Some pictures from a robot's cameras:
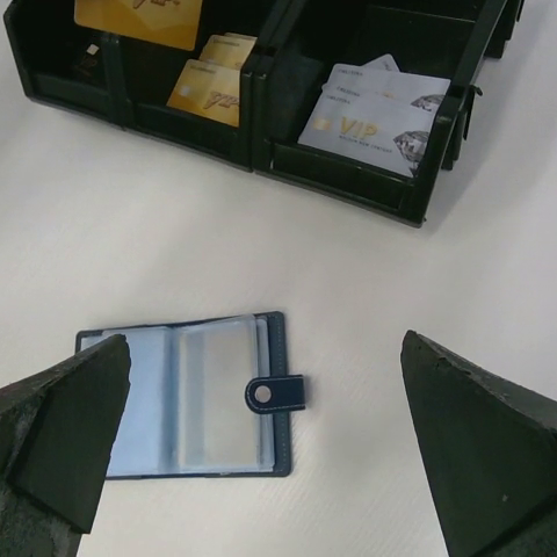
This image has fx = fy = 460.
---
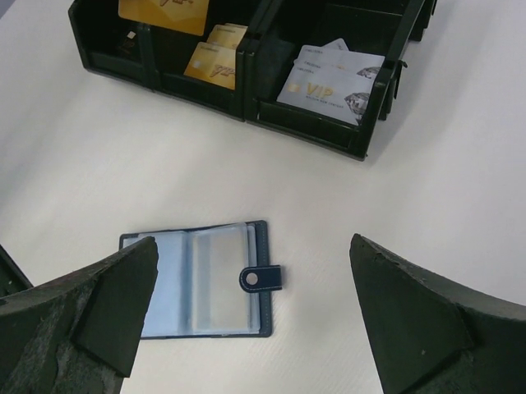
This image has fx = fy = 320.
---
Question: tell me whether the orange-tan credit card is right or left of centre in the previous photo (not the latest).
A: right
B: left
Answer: B

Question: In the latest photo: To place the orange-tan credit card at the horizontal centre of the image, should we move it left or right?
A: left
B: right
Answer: B

